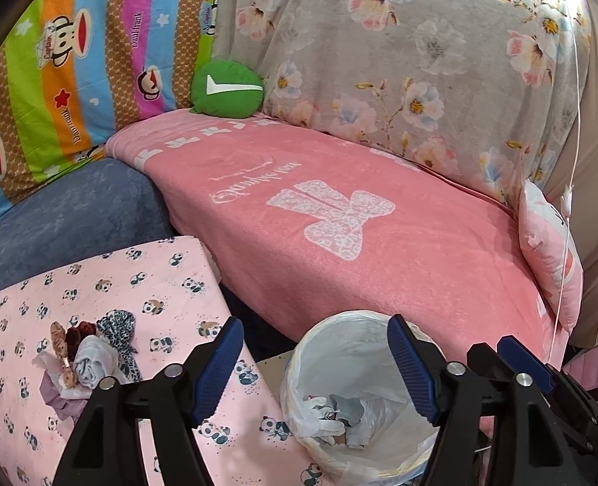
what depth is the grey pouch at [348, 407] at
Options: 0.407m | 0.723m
0.407m
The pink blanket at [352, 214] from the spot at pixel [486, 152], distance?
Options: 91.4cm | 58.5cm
58.5cm
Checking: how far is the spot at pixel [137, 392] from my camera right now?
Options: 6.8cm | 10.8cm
6.8cm
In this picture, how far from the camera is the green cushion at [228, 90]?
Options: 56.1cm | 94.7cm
94.7cm
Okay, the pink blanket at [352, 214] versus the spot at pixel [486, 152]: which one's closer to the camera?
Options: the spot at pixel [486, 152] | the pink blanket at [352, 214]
the pink blanket at [352, 214]
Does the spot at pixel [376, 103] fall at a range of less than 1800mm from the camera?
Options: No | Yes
Yes
